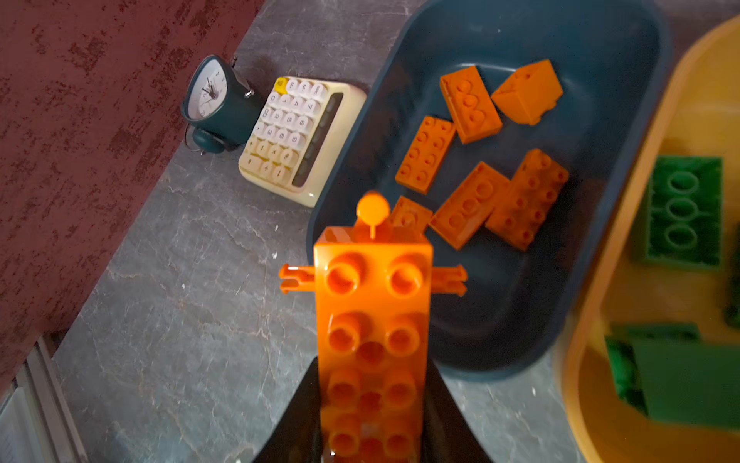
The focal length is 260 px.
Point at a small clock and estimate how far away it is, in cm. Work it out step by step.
Location: (222, 105)
Opposite edges: (192, 134), (244, 79)
Size in the image = √((244 - 192)² + (134 - 79)²) = 76 px
Physical size ≈ 8.6 cm
Distance = focal length × physical size / size in the image = 260 × 8.6 / 76 = 29.4 cm
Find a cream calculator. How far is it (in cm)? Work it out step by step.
Location: (309, 113)
Opposite edges: (271, 191), (324, 80)
Size in the image = √((324 - 271)² + (191 - 80)²) = 123 px
Physical size ≈ 12.5 cm
Distance = focal length × physical size / size in the image = 260 × 12.5 / 123 = 26.4 cm
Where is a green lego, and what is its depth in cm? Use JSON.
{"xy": [661, 238], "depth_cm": 15.9}
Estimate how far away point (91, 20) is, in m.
0.31
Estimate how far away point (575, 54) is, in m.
0.19
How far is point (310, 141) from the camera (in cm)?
27.2
